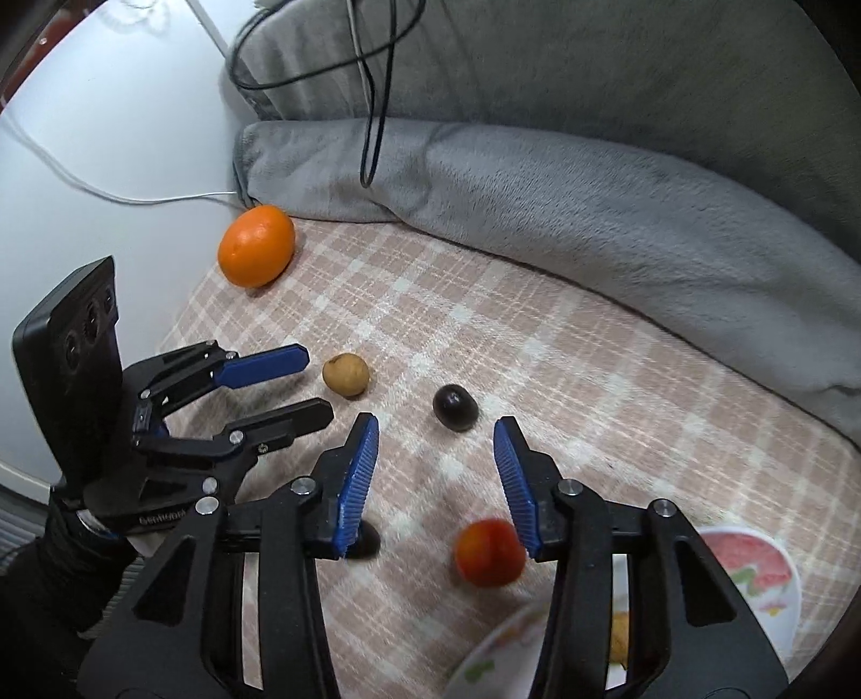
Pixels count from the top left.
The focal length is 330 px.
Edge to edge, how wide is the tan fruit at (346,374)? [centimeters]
Close to 2.7 cm.

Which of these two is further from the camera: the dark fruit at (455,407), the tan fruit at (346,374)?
The tan fruit lies farther out.

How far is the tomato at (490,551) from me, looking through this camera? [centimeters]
Around 11.0 cm.

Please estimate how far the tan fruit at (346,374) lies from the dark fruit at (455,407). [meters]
Straight line: 0.064 m.

